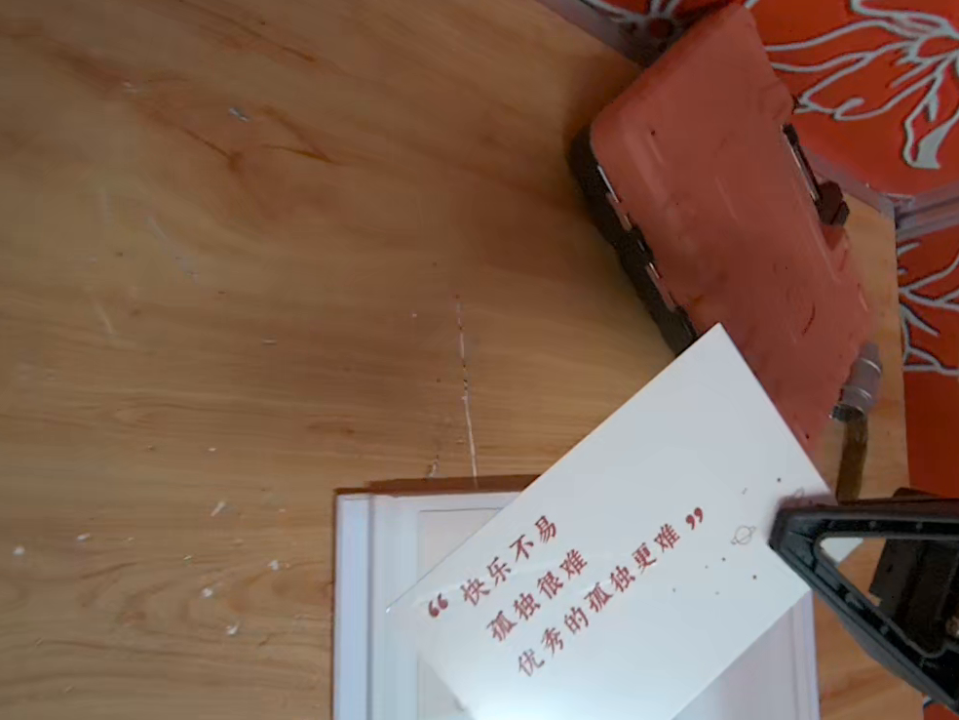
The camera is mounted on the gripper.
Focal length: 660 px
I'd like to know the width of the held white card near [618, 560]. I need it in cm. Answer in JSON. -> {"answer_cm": 9.6}
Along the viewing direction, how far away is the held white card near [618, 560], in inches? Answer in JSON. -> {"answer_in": 9.0}
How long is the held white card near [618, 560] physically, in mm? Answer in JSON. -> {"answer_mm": 150}
